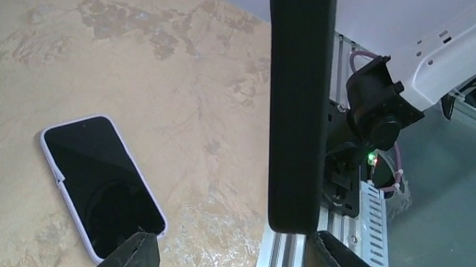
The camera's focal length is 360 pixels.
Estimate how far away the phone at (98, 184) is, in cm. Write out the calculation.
True size ≈ 7.5 cm
Edge pixels: (65, 200), (138, 167)
Size in the image = √((138 - 65)² + (200 - 167)²) = 80 px
Distance from the camera = focal length × true size / size in the image = 360 × 7.5 / 80 = 33.8 cm
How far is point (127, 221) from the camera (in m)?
0.34
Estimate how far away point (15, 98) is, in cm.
37.8
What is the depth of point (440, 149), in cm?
64.9
